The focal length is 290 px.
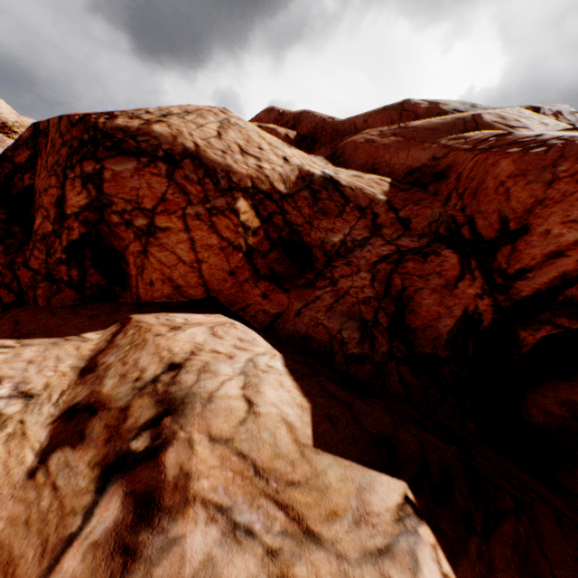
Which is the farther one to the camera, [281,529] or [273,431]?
[273,431]

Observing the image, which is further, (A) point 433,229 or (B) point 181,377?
(A) point 433,229

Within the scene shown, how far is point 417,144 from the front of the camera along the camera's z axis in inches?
503

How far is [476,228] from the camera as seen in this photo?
325 inches

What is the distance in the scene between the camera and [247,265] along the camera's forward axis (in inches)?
336

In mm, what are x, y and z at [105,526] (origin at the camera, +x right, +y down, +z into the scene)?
(-2039, 2641, 3207)

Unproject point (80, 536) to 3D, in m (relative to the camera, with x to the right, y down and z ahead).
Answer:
(-2.29, 2.71, 3.18)

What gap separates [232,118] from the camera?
33.4 ft

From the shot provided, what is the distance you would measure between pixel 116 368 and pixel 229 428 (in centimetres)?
266

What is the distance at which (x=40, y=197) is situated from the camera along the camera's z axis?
866cm

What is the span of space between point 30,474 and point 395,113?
2182 cm

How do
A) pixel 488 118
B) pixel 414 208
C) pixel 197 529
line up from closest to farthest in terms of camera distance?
pixel 197 529, pixel 414 208, pixel 488 118

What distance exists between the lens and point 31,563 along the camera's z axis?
305cm

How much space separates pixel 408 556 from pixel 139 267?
818 cm

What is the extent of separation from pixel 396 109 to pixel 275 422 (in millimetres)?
20313

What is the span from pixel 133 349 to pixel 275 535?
409cm

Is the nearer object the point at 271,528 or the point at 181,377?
the point at 271,528

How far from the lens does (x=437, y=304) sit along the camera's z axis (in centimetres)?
824

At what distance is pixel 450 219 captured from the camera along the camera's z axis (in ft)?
28.5

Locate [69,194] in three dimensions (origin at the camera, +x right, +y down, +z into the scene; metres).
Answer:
(-6.01, -2.59, 7.93)

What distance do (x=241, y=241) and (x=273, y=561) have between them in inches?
268

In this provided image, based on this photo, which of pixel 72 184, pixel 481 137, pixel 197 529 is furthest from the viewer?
pixel 481 137

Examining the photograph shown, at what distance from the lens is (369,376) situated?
24.9ft
